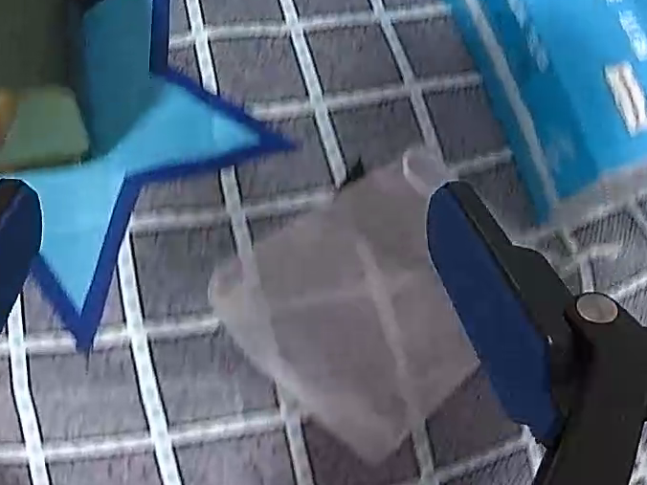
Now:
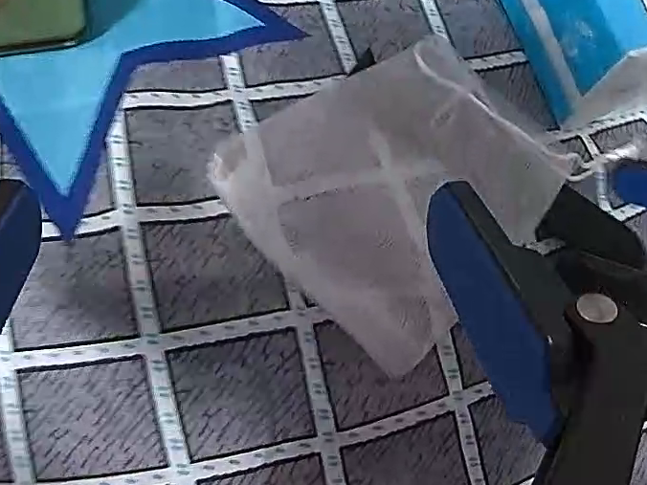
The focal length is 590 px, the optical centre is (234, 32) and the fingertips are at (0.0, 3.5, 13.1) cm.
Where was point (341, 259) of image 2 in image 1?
[326, 365]
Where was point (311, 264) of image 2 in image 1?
[299, 370]
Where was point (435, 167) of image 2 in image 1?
[417, 278]
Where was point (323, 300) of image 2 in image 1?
[308, 401]
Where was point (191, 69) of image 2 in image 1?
[192, 187]
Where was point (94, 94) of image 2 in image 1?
[102, 215]
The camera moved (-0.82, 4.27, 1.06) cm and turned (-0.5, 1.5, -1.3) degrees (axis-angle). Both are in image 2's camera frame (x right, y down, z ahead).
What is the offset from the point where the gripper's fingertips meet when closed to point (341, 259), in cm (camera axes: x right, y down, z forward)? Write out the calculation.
Same point in image 1: (326, 365)
Lens distortion: too large to triangulate
Depth: about 16.4 cm
Right of the camera: about 3.2 cm
Down from the camera: about 6.7 cm
From the fingertips = (right, down, depth) - fingertips = (3.2, 6.7, 16.4) - (0.0, 3.5, 13.1) = (3.2, 3.2, 3.3) cm
Would closing now pinch that exact spot? no
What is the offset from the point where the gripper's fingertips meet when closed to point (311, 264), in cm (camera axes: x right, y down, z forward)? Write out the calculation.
Same point in image 1: (299, 370)
Lens distortion: too large to triangulate
Depth: about 16.3 cm
Right of the camera: about 2.3 cm
Down from the camera: about 6.8 cm
From the fingertips = (right, down, depth) - fingertips = (2.3, 6.8, 16.3) - (0.0, 3.5, 13.1) = (2.3, 3.3, 3.2) cm
Would closing now pinch that exact spot? no
